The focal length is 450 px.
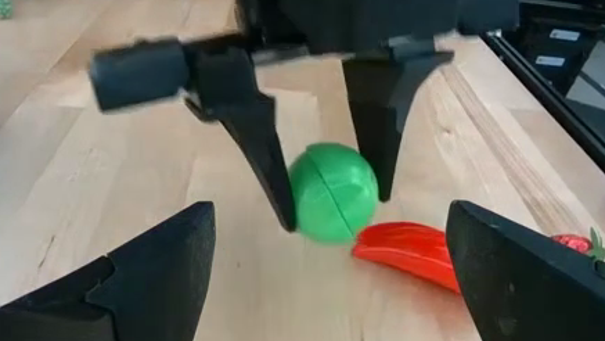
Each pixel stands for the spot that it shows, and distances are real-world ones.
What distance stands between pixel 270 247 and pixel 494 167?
0.199 meters

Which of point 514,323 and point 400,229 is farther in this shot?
point 400,229

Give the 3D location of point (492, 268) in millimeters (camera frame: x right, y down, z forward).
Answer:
(35, 18, 85)

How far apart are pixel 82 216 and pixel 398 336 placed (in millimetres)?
183

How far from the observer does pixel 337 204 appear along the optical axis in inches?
8.09

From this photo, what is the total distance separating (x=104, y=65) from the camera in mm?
142

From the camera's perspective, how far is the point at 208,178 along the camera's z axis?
0.963 feet

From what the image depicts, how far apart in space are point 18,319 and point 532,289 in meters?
0.072

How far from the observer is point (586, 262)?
0.076 meters

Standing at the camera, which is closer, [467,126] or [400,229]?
[400,229]

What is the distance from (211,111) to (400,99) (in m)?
0.088

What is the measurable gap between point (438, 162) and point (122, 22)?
35.0 centimetres

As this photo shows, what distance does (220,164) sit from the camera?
306mm

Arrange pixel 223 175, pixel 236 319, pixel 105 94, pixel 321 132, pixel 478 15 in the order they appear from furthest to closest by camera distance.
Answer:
pixel 321 132
pixel 223 175
pixel 236 319
pixel 478 15
pixel 105 94

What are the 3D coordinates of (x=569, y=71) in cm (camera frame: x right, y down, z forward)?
(42.8, -15.9, 72.6)

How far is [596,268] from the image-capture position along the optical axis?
0.073 meters

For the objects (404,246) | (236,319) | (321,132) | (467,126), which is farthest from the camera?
(467,126)

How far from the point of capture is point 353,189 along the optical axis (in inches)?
8.12

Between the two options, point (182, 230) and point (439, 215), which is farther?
point (439, 215)

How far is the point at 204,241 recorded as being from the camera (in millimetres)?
103

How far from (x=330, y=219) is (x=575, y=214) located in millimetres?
213

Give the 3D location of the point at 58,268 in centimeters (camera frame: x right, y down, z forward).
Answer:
(-12.4, 5.0, 22.3)

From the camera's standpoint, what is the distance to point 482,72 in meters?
0.490
